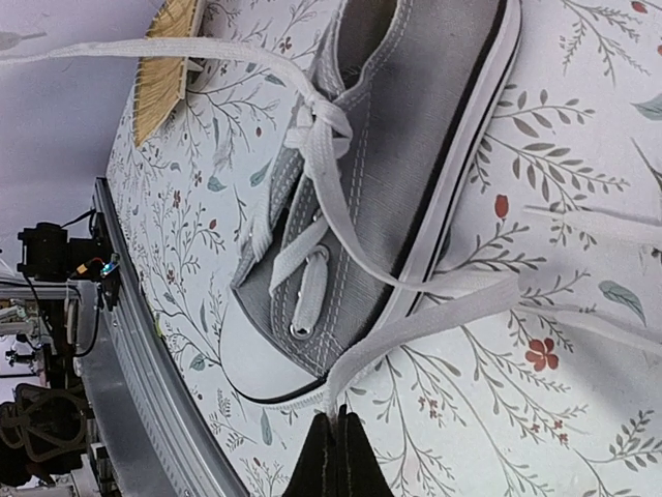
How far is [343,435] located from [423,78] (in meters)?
0.117

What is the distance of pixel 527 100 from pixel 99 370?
75.5 cm

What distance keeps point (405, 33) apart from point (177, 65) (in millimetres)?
334

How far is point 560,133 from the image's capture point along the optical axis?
11.6cm

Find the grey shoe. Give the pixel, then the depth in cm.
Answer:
(394, 155), 12.4 cm

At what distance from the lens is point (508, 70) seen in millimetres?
123

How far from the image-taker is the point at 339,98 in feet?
0.359

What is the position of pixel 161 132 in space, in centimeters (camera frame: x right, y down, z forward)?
(-20.4, -13.6, 37.4)

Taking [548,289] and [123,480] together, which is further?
[123,480]

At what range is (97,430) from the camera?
0.643 meters

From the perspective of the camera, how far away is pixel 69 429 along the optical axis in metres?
1.644

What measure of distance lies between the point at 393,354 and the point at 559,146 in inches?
4.70

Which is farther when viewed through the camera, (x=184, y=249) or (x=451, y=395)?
(x=184, y=249)

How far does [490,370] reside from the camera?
0.432 feet

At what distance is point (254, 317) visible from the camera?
154mm

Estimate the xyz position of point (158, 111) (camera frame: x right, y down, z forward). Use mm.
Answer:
(-185, -143, 326)

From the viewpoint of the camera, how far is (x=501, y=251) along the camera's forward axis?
13.3 cm

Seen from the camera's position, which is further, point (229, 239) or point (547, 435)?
point (229, 239)
